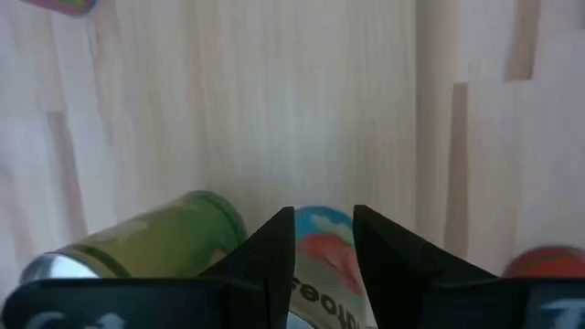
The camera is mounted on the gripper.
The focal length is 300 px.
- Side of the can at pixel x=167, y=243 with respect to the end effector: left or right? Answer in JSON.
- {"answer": "left"}
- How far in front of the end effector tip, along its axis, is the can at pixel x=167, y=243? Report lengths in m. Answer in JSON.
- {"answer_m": 0.041}
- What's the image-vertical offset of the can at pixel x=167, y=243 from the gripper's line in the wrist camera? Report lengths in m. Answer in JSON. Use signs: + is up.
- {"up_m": -0.039}
